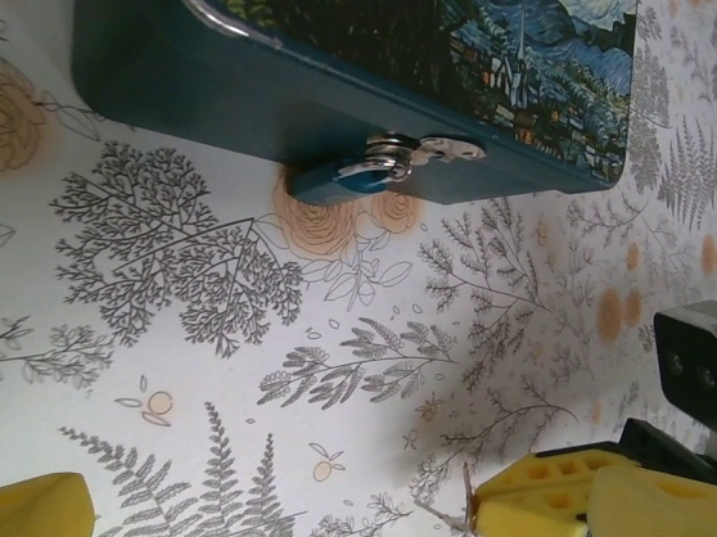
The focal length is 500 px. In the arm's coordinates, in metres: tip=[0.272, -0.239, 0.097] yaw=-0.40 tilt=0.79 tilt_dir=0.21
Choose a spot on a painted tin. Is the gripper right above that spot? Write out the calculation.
Painted tin: at (237, 90)
Where the gripper would land: (170, 413)
Error right in the picture ≈ -0.002 m
Error up in the picture ≈ 0.085 m
Picture right, in the arm's axes = (cos(yaw), sin(yaw)) = (cos(-0.40), sin(-0.40)) = (0.921, -0.389)
Picture up, in the arm's axes = (-sin(yaw), cos(yaw)) = (0.389, 0.921)
Move = error right × picture right + error up × picture up = -0.002 × (0.921, -0.389) + 0.085 × (0.389, 0.921) = (0.031, 0.079) m
Goal = tip + move = (0.272, -0.239) + (0.031, 0.079) = (0.303, -0.160) m
Length of the move = √(0.031² + 0.079²) = 0.085 m
Lined up (within 0.02 m)? 0.085 ≥ 0.02, so no
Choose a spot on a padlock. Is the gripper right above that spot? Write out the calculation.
Padlock: at (357, 174)
Where the gripper would land: (170, 413)
Error right in the picture ≈ 0.051 m
Error up in the picture ≈ 0.076 m
Picture right, in the arm's axes = (cos(yaw), sin(yaw)) = (cos(-0.40), sin(-0.40)) = (0.921, -0.389)
Picture up, in the arm's axes = (-sin(yaw), cos(yaw)) = (0.389, 0.921)
Move = error right × picture right + error up × picture up = 0.051 × (0.921, -0.389) + 0.076 × (0.389, 0.921) = (0.077, 0.050) m
Goal = tip + move = (0.272, -0.239) + (0.077, 0.050) = (0.349, -0.189) m
Length of the move = √(0.077² + 0.050²) = 0.092 m
Lined up (within 0.02 m)? 0.092 ≥ 0.02, so no
